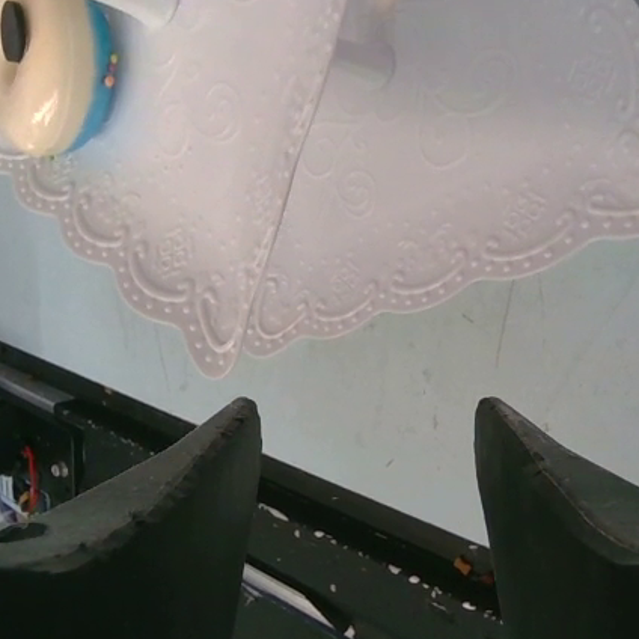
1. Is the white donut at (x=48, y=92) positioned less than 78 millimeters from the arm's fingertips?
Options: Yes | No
No
